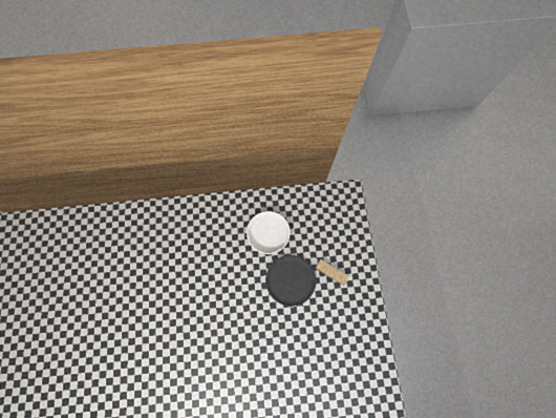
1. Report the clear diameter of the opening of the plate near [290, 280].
roughly 135 mm
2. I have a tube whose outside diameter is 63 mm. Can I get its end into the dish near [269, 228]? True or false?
true
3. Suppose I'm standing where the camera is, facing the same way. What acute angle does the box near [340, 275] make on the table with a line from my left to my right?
roughly 32 degrees
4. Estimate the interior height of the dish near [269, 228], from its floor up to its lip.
roughly 29 mm
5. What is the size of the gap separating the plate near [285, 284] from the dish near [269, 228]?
roughly 17 mm
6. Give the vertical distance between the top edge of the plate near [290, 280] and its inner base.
roughly 9 mm
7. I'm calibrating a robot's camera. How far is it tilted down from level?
roughly 72 degrees
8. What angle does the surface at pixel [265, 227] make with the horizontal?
roughly 0 degrees
